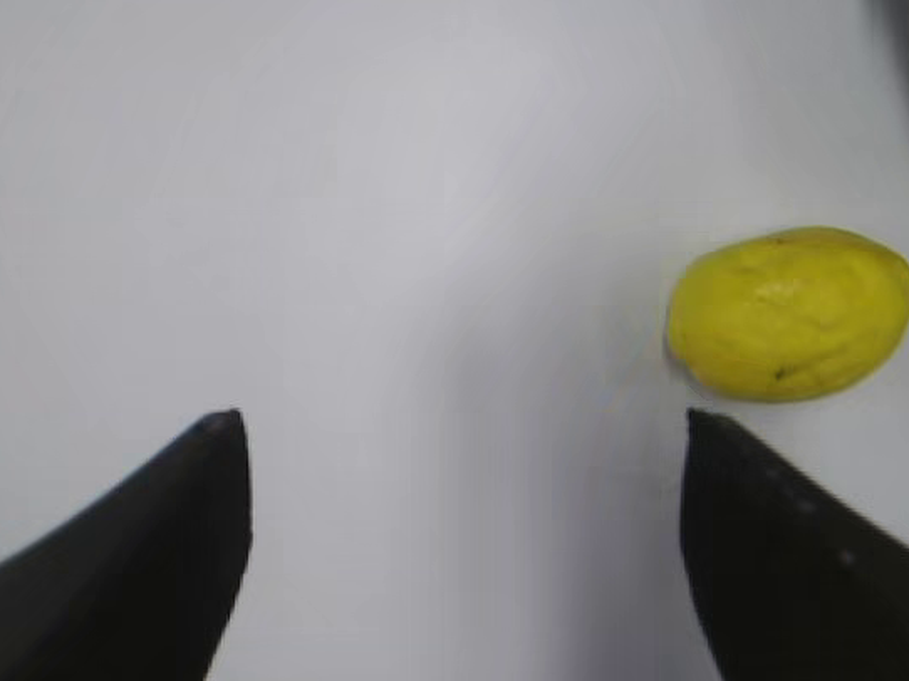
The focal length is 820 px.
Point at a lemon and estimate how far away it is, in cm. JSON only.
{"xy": [792, 314], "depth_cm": 27.7}
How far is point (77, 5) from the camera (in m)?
0.383
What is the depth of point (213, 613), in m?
0.107
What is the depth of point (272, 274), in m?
0.365
